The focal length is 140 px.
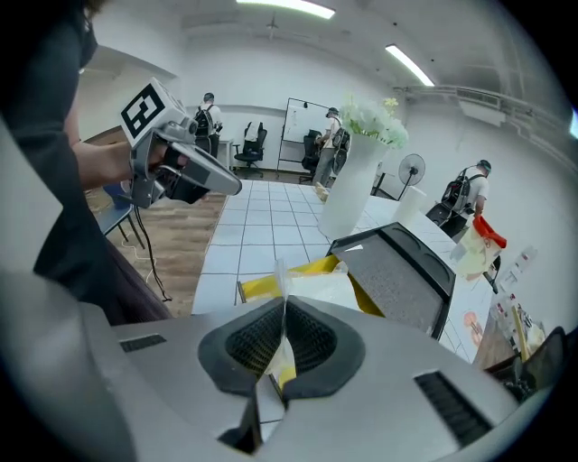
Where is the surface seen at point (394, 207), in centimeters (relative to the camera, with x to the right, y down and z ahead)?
(59.9, -12.1, 65.7)

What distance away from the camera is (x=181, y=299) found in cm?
79.9

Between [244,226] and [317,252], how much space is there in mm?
182

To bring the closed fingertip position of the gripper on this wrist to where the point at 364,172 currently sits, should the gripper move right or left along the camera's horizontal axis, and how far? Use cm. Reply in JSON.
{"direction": "right", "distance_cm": 15.9}

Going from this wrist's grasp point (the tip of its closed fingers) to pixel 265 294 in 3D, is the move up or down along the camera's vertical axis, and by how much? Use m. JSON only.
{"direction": "down", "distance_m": 0.047}

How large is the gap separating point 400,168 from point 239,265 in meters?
4.103

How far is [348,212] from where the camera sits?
0.290 metres

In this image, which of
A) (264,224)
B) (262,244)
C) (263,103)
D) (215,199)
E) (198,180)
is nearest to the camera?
(198,180)

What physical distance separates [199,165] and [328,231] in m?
0.296

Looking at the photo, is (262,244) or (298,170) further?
(298,170)

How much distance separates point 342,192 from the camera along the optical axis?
0.280m

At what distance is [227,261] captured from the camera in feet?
0.778

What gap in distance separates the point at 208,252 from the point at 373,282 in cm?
29.1

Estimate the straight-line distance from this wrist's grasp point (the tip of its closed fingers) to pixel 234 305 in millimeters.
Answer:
118

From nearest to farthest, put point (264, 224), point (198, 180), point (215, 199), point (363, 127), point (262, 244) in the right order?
1. point (198, 180)
2. point (363, 127)
3. point (262, 244)
4. point (264, 224)
5. point (215, 199)

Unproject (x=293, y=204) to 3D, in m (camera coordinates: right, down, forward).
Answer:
(0.019, -0.084, 0.455)

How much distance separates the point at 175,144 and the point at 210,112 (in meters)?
2.871

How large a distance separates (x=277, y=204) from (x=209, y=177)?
0.964ft

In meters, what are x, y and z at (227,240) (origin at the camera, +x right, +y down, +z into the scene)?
(-0.130, 0.024, 0.277)

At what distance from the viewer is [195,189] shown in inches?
7.19

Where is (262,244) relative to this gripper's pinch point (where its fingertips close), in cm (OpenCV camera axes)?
(-4.8, -2.1, 18.2)

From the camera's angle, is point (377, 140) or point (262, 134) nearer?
point (377, 140)

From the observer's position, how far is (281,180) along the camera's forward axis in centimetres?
290.2

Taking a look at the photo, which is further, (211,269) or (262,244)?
(262,244)

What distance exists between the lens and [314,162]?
9.050ft

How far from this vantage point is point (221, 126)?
7.817ft

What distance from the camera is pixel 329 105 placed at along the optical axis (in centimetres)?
231.3
